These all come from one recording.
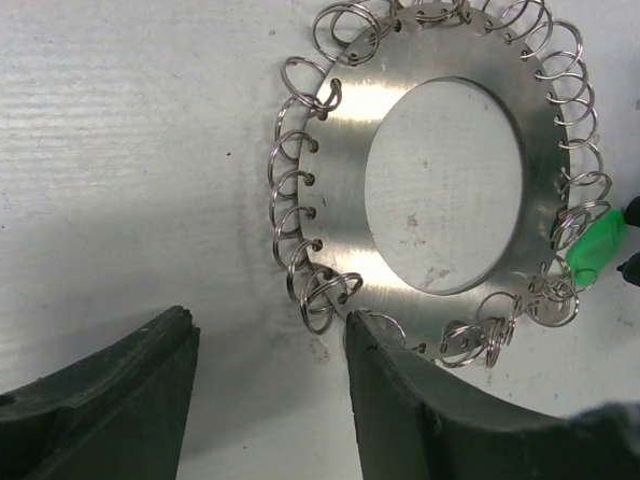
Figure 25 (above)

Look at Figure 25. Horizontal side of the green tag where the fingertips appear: left
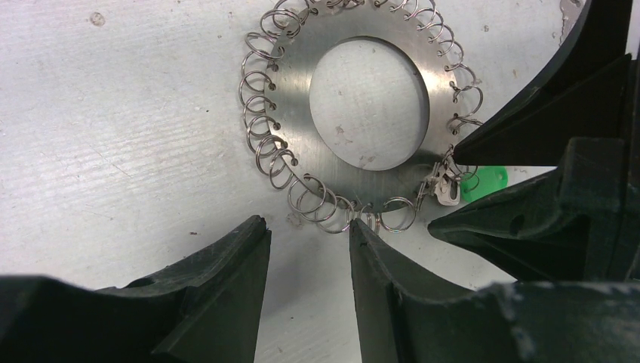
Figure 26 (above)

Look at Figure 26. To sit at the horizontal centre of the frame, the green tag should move left.
